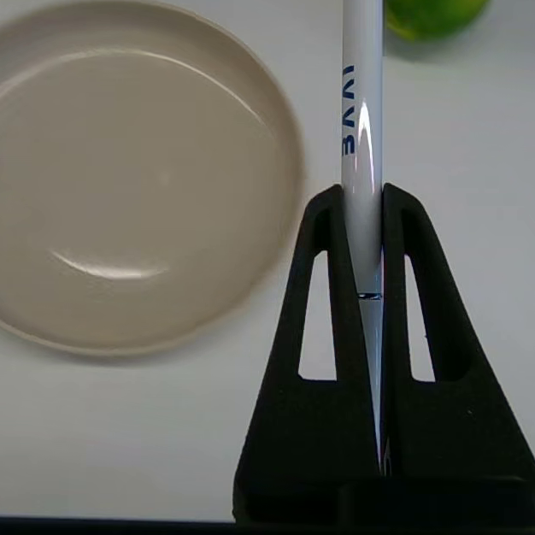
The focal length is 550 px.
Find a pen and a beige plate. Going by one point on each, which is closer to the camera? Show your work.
Pen: at (361, 91), depth ≈ 14.4 cm
Beige plate: at (15, 244), depth ≈ 33.0 cm
Compare the depths: 14.4 < 33.0
Closer: pen
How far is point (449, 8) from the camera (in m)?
0.40
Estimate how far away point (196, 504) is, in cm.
31.6
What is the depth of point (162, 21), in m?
0.38
